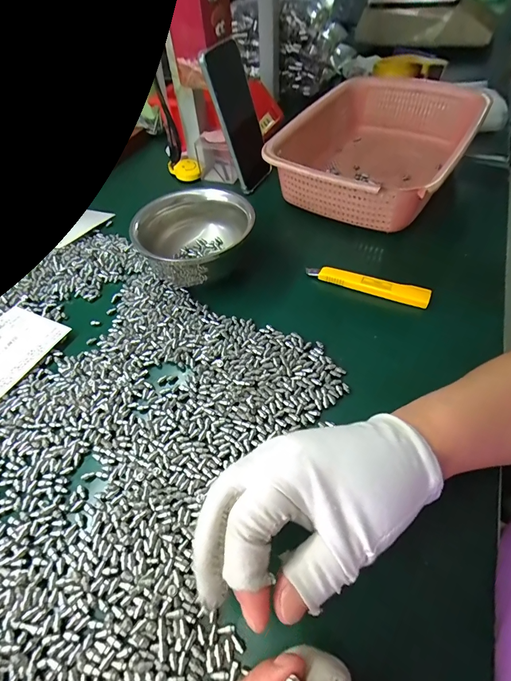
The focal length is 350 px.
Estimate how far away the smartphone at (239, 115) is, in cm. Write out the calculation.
Edge pixels: (215, 44), (257, 185)
Real span across the line of sight ≈ 19.6 cm
Span in pixels = √((257 - 215)² + (185 - 44)²) = 147 px
Depth = focal length × real span / span in pixels = 350 × 19.6 / 147 = 46.7 cm
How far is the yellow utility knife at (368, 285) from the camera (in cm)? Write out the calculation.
Edge pixels: (305, 269), (430, 300)
Real span across the line of sight ≈ 13.5 cm
Span in pixels = √((430 - 305)² + (300 - 269)²) = 129 px
Depth = focal length × real span / span in pixels = 350 × 13.5 / 129 = 36.6 cm
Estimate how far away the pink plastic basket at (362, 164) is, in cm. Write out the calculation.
Edge pixels: (262, 148), (467, 148)
Real span across the line of sight ≈ 28.2 cm
Span in pixels = 467 - 262 = 205 px
Depth = focal length × real span / span in pixels = 350 × 28.2 / 205 = 48.1 cm
